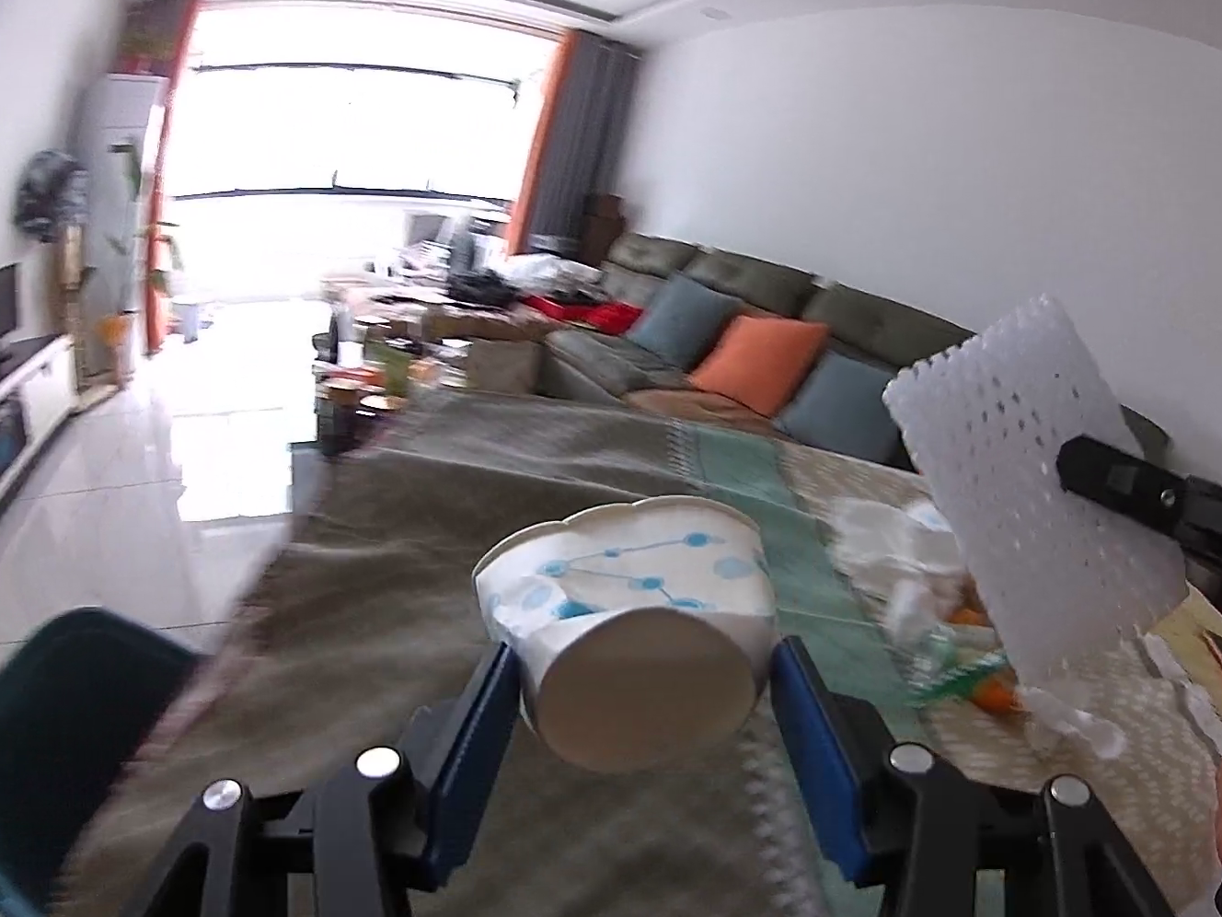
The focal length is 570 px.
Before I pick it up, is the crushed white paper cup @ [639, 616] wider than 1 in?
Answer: yes
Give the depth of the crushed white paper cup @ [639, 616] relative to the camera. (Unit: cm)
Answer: 10.8
